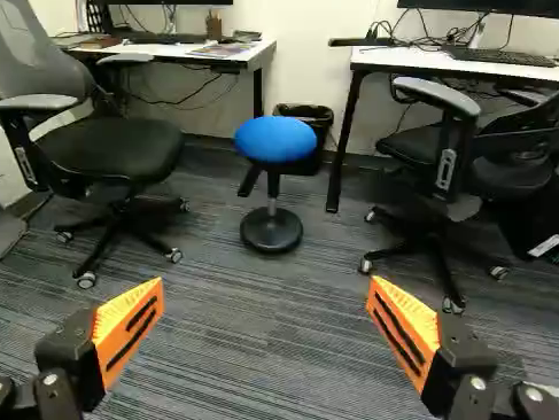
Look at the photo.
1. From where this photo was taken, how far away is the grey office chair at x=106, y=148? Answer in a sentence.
Relative to the camera, the grey office chair at x=106, y=148 sits at a depth of 98.3 cm.
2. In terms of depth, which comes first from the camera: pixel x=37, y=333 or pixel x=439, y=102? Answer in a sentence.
Comparing how far pixel x=37, y=333 and pixel x=439, y=102 are from the camera, the nearer is pixel x=439, y=102.
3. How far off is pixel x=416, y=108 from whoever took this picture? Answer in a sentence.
Seen from the camera, pixel x=416, y=108 lies at a depth of 176.4 cm.
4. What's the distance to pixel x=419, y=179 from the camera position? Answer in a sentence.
The camera's distance to pixel x=419, y=179 comes out to 106.3 cm.
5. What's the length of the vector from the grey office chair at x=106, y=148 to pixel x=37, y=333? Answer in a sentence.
A straight line from the grey office chair at x=106, y=148 to pixel x=37, y=333 would be 76.1 cm long.
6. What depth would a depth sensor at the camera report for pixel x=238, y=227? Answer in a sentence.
The depth of pixel x=238, y=227 is 149.4 cm.
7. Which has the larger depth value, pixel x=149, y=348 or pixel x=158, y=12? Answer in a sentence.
As for pixel x=149, y=348 and pixel x=158, y=12, the farther away is pixel x=158, y=12.
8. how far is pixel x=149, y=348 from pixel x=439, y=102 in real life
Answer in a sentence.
From pixel x=439, y=102 to pixel x=149, y=348 it is 123.0 cm.
